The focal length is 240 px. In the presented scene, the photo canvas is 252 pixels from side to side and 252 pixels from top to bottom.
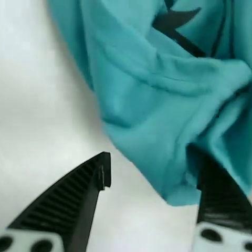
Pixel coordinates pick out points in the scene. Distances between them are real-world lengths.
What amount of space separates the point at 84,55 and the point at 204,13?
0.090 metres

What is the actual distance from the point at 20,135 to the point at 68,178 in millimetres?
123

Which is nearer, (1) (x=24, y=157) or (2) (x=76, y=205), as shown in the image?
(2) (x=76, y=205)

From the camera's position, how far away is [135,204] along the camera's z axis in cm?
22.3

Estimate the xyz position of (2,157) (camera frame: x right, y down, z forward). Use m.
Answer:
(-0.113, 0.029, 0.214)

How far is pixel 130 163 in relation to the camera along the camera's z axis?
0.213 meters

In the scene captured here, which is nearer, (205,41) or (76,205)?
(76,205)

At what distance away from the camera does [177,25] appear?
0.169 m

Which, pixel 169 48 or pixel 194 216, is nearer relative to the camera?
pixel 169 48

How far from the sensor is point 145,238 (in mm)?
233

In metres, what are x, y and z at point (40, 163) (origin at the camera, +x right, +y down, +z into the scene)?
(-0.078, 0.034, 0.215)

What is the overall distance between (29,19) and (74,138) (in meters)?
0.101

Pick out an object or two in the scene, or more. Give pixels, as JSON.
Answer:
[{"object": "teal shirt", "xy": [165, 105]}]

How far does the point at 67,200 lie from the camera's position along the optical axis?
0.095m

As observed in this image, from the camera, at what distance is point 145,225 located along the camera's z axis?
22.9 cm

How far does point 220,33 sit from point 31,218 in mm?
160

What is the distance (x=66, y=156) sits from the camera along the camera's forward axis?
0.212 metres

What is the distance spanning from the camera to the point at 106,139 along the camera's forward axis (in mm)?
206
